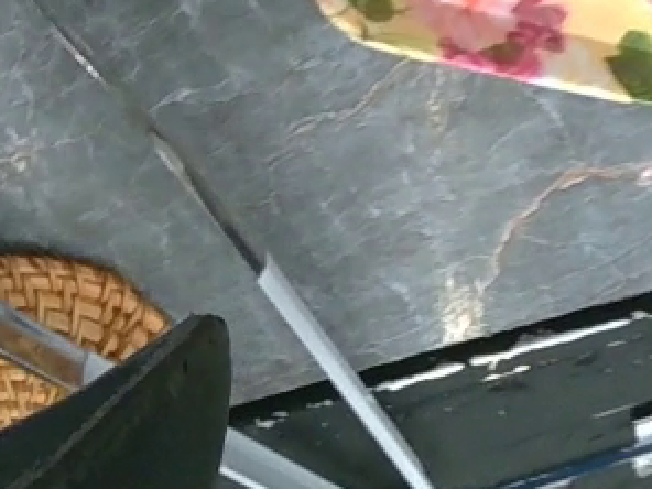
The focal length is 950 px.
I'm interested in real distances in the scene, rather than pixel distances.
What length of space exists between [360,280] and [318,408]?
0.044 m

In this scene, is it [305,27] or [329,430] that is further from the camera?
[329,430]

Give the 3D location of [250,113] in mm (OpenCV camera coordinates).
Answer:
(-17, -32, 234)

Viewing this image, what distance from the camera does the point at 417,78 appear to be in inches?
9.36

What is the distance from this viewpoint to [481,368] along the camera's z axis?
292 mm

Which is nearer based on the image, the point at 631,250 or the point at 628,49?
the point at 628,49

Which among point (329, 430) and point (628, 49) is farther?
point (329, 430)

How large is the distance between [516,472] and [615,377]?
4.7cm

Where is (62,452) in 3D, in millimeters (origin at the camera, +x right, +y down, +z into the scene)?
(-25, 20, 97)

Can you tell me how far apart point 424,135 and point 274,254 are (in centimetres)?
5.0

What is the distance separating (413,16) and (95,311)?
107 millimetres

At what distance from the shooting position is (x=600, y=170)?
0.265 metres

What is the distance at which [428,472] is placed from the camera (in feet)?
1.017

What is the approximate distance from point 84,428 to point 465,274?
183mm

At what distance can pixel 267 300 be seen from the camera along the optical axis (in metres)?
0.263

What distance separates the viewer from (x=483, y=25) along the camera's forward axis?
0.226 metres

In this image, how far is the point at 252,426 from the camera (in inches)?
11.17

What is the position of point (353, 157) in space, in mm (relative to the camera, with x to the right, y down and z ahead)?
(8, -22, 246)

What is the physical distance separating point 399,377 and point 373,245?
5.0 cm

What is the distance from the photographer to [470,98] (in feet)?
0.798

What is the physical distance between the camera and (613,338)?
29.9 centimetres
